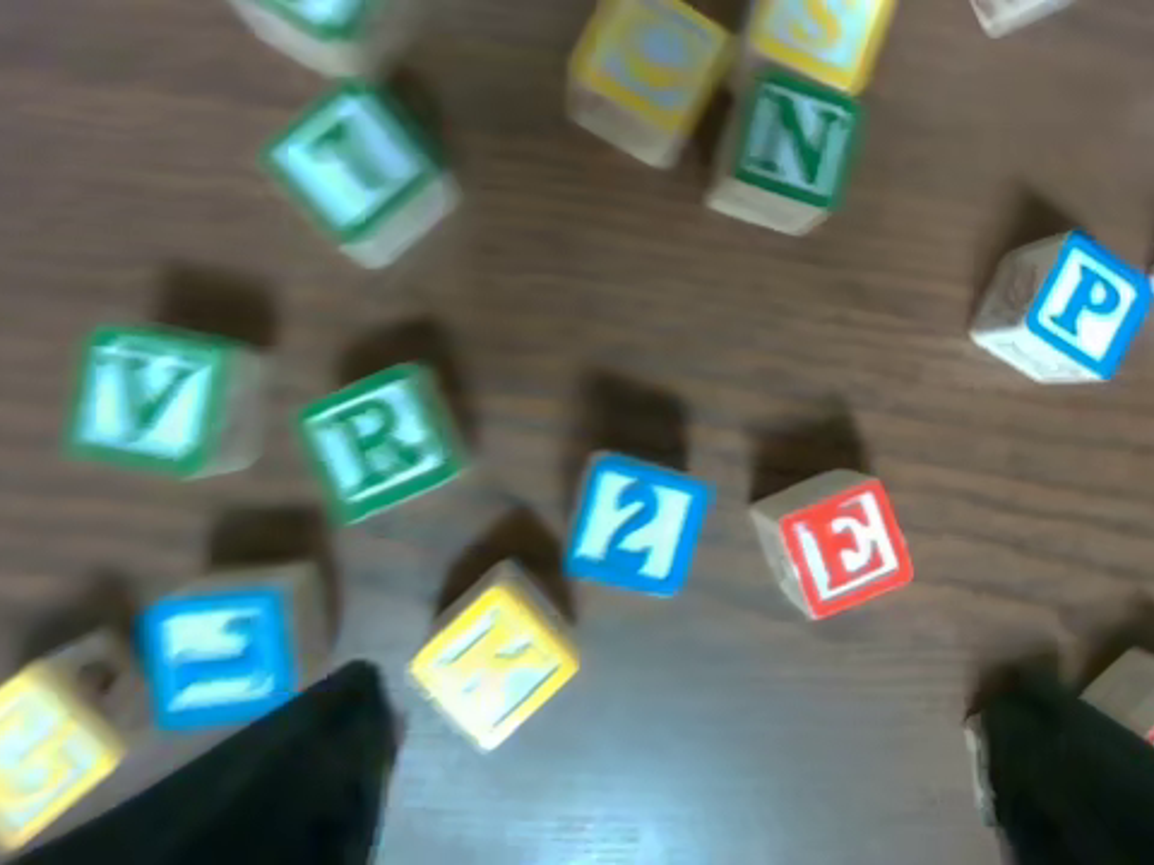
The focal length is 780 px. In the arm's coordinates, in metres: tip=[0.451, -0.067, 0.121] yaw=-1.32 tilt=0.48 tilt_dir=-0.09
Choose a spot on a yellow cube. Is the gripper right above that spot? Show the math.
Yellow cube: pixel (25, 755)
Spot straight below the gripper: (607, 568)
Offset right in the picture: about -0.130 m
Offset up in the picture: about -0.040 m
Picture right, in the arm's axes = (cos(yaw), sin(yaw)) = (cos(-1.32), sin(-1.32)) = (0.248, -0.969)
Picture up, in the arm's axes = (-sin(yaw), cos(yaw)) = (0.969, 0.248)
Move = offset right * picture right + offset up * picture up = -0.130 * (0.248, -0.969) + (-0.040) * (0.969, 0.248) = (-0.071, 0.116) m
Target = tip + move = (0.451, -0.067) + (-0.071, 0.116) = (0.380, 0.049) m
Distance to move = sqrt((-0.071)^2 + 0.116^2) = 0.136 m
Lined up (within 0.02 m)? 0.136 >= 0.02, so no
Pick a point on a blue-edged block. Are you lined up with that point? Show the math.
Blue-edged block: pixel (643, 503)
Spot straight below the gripper: (607, 568)
Offset right in the picture: about 0.009 m
Offset up in the picture: about 0.016 m
Picture right, in the arm's axes = (cos(yaw), sin(yaw)) = (cos(-1.32), sin(-1.32)) = (0.248, -0.969)
Picture up, in the arm's axes = (-sin(yaw), cos(yaw)) = (0.969, 0.248)
Move = offset right * picture right + offset up * picture up = 0.009 * (0.248, -0.969) + 0.016 * (0.969, 0.248) = (0.018, -0.005) m
Target = tip + move = (0.451, -0.067) + (0.018, -0.005) = (0.469, -0.072) m
Distance to move = sqrt(0.018^2 + (-0.005)^2) = 0.019 m
Lined up (within 0.02 m)? 0.019 < 0.02, so yes
